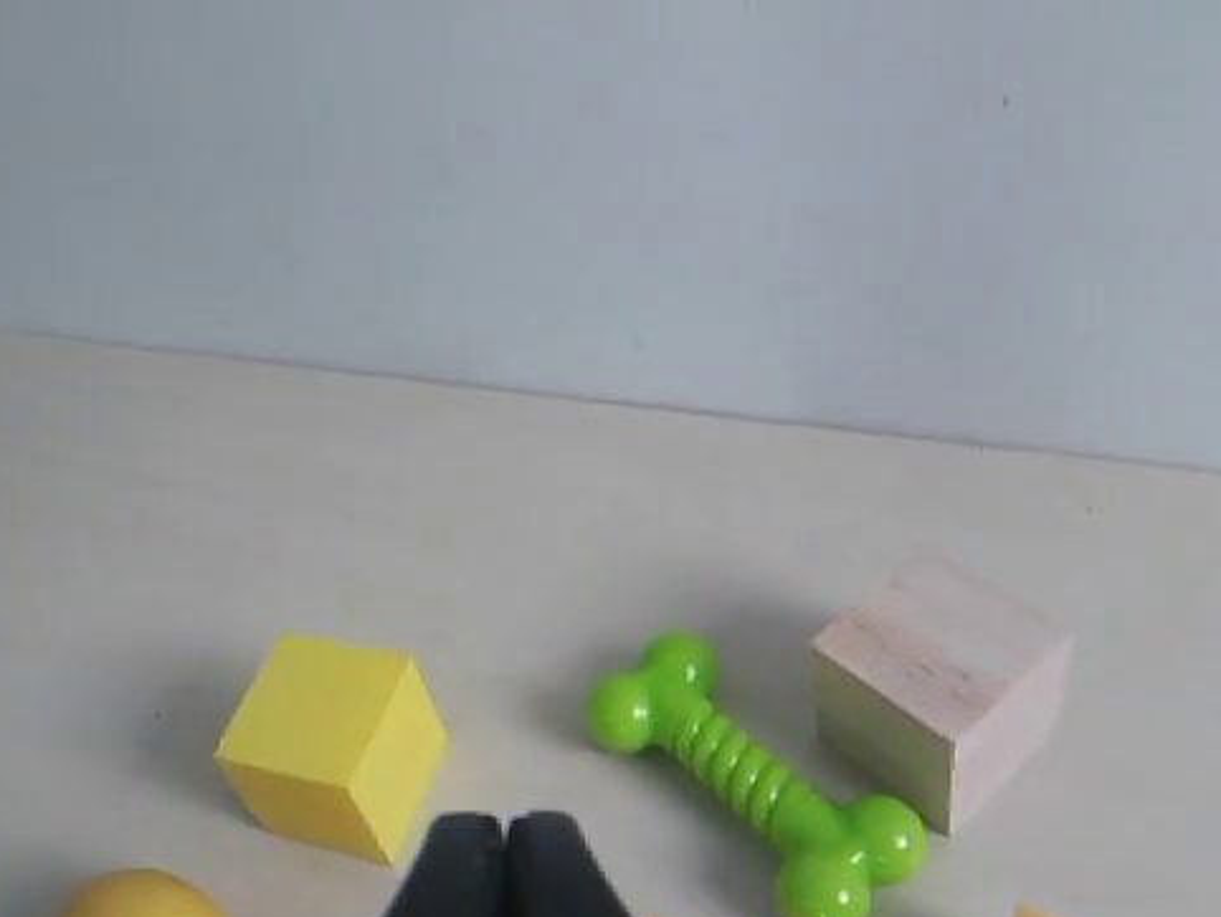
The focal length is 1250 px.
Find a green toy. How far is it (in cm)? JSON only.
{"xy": [842, 849], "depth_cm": 42.9}
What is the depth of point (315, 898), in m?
0.50
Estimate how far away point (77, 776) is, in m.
0.56
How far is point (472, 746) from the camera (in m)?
0.53
